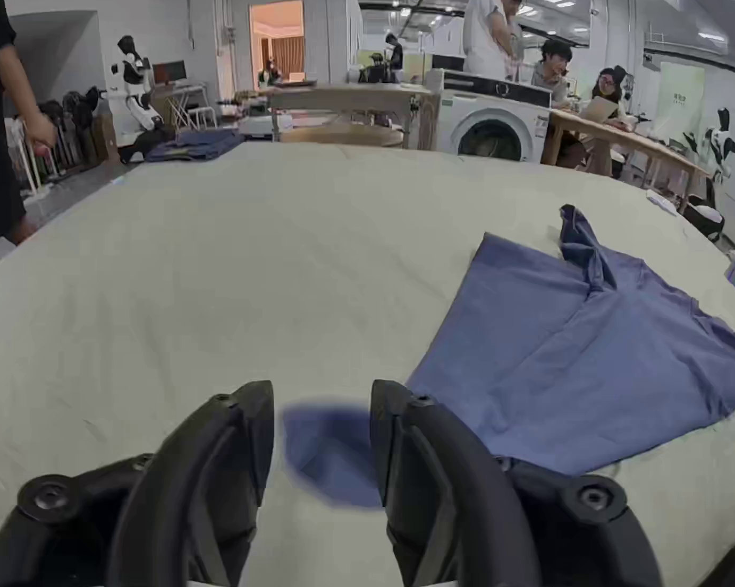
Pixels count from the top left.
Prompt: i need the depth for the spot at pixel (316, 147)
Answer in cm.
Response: Around 86.7 cm.

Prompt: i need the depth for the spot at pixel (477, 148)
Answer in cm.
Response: Around 133.6 cm.

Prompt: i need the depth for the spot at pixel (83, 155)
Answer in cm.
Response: Around 263.2 cm.

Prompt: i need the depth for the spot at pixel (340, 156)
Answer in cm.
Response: Around 79.9 cm.

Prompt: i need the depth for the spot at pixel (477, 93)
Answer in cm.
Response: Around 112.7 cm.

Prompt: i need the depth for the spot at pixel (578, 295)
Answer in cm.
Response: Around 36.8 cm.

